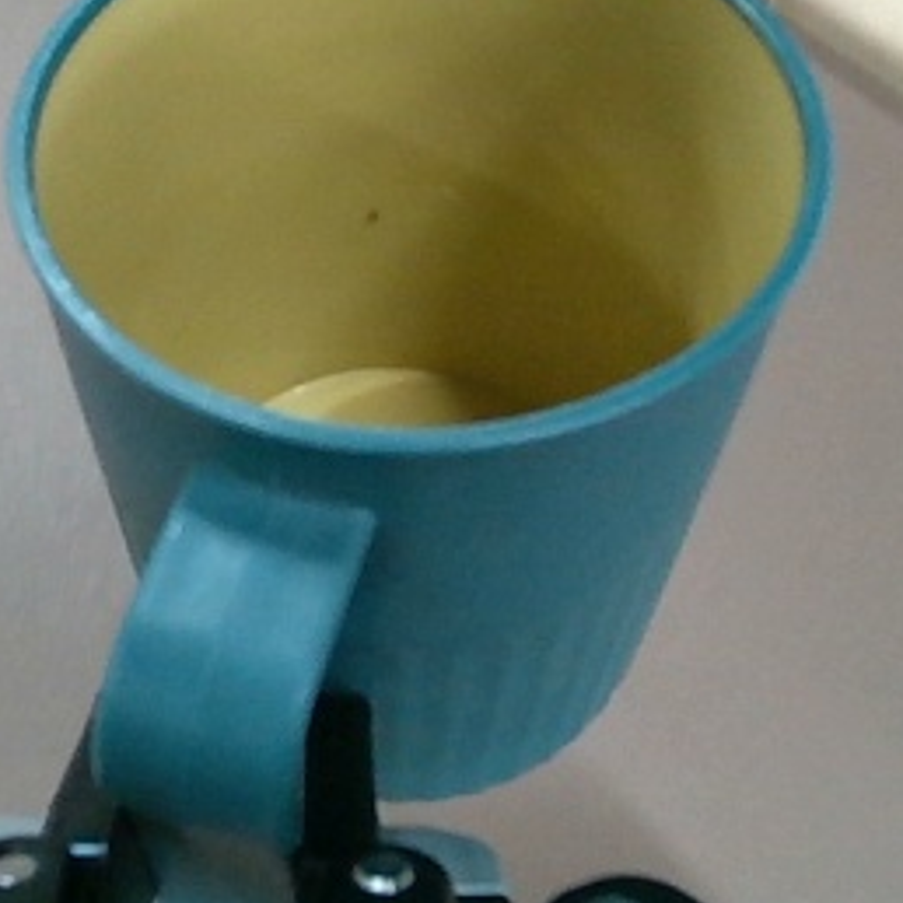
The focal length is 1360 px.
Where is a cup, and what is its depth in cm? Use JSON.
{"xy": [418, 183], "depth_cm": 18.6}
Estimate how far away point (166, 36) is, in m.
0.16
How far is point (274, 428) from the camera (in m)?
0.12
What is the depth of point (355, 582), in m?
0.12
